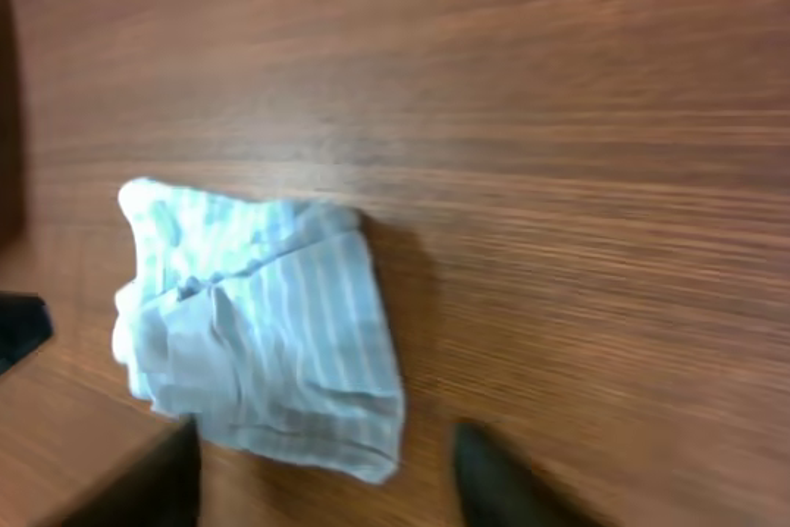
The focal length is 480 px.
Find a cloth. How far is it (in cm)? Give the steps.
Position in the image: (253, 344)
Edges: (243, 447), (275, 201)
Size in the image = √((275 - 243)² + (447 - 201)²) = 248 px
Physical size ≈ 11.1 cm
Depth = focal length × physical size / size in the image = 480 × 11.1 / 248 = 21.5 cm
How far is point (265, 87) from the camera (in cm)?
24.7
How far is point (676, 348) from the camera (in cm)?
15.0
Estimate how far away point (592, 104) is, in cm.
16.6
